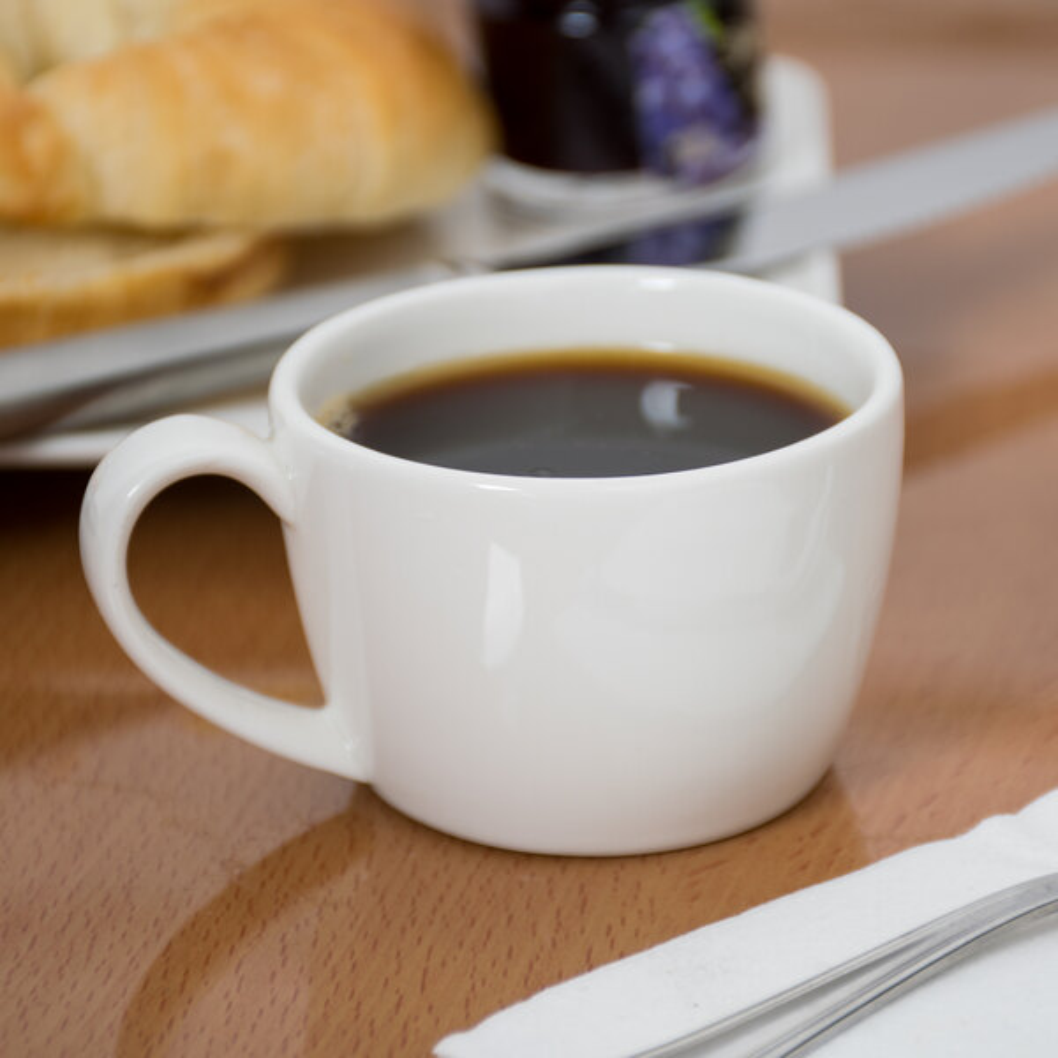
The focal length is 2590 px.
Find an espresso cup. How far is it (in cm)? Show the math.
Pixel: (554, 577)
Edges: (89, 577), (886, 570)
Size in the image = √((886 - 89)² + (577 - 570)²) = 797 px
Real size ≈ 9.8 cm
Depth = focal length · real size / size in the image = 2590 · 9.8 / 797 = 31.8 cm
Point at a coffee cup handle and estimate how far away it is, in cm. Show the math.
Pixel: (141, 637)
Edges: (131, 436), (297, 760)
Size in the image = √((297 - 131)² + (760 - 436)²) = 364 px
Real size ≈ 4.5 cm
Depth = focal length · real size / size in the image = 2590 · 4.5 / 364 = 32.0 cm
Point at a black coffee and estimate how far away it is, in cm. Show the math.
Pixel: (582, 413)
Edges: (321, 417), (843, 409)
Size in the image = √((843 - 321)² + (417 - 409)²) = 522 px
Real size ≈ 7.0 cm
Depth = focal length · real size / size in the image = 2590 · 7.0 / 522 = 34.7 cm
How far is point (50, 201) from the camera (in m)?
0.446
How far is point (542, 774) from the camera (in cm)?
32.0
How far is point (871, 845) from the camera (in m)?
0.331
